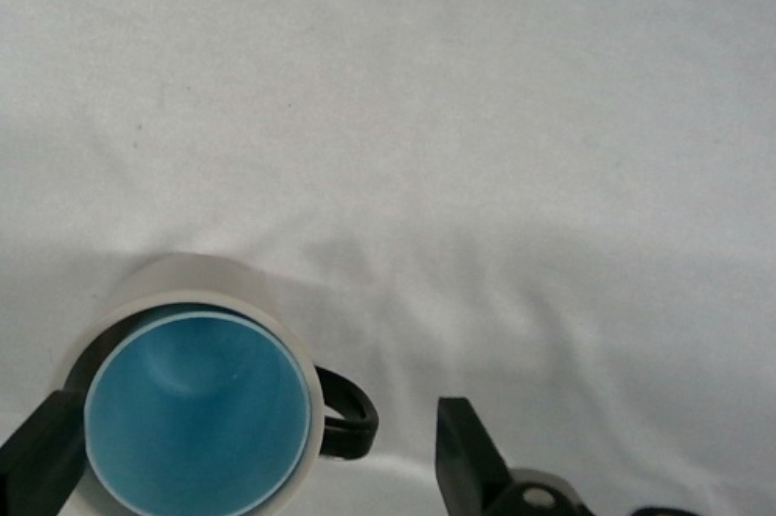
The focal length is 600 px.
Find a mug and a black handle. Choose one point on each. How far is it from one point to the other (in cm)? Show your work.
Mug: at (207, 400), depth ≈ 25.6 cm
Black handle: at (348, 437), depth ≈ 25.3 cm
Gap across the image ≈ 6.2 cm
Depth gap = 25.6 - 25.3 = 0.3 cm
Distance = √(gap across the image² + depth gap²) = √(6.2² + 0.3²) = 6.2 cm
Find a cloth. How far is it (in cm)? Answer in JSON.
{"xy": [447, 73], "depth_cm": 29.2}
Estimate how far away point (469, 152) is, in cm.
29.7
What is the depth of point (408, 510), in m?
0.311
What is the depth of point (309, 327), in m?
0.294
